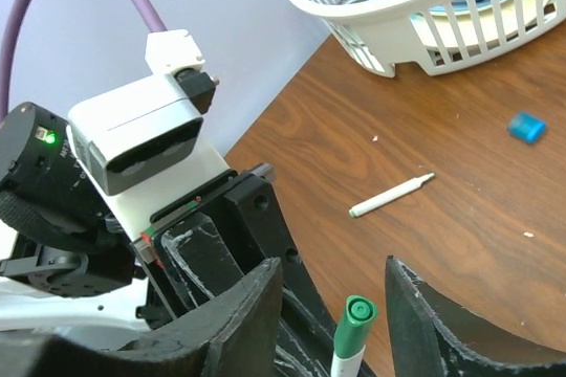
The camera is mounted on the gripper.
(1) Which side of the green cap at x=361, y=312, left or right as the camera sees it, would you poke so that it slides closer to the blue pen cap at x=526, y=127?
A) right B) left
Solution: B) left
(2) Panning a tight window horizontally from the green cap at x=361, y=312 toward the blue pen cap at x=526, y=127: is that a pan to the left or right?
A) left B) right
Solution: B) right
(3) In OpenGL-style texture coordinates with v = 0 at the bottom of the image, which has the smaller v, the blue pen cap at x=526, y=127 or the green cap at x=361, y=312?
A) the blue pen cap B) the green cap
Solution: B) the green cap
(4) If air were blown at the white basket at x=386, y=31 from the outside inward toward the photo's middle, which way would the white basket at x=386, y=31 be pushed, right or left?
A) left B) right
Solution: A) left
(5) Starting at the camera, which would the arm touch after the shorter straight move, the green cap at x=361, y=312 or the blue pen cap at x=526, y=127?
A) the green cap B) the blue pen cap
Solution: A) the green cap
